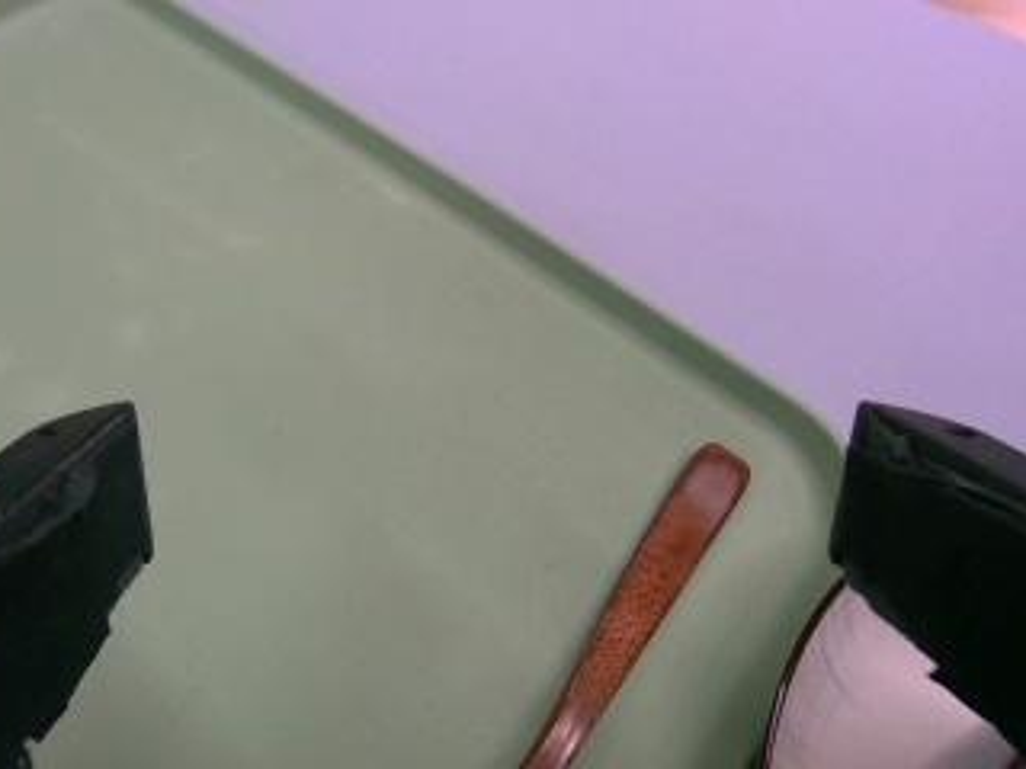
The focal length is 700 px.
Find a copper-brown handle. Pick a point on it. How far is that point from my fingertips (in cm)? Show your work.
Where the fingertips would meet: at (483, 424), depth ≈ 11.2 cm
Copper-brown handle: at (710, 485), depth ≈ 19.3 cm
Forward = object depth − fingertip depth = 19.3 − 11.2 = 8.1 cm
Right of the fingertips ≈ 6.9 cm
Down from the fingertips ≈ 2.2 cm
Total distance = √(forward² + right² + down²) = √(8.1² + 6.9² + 2.2²) = 10.9 cm
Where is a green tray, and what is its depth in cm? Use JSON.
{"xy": [78, 219], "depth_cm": 24.2}
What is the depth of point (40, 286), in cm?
22.8
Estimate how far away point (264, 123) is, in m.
0.265
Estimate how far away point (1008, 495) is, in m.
0.068
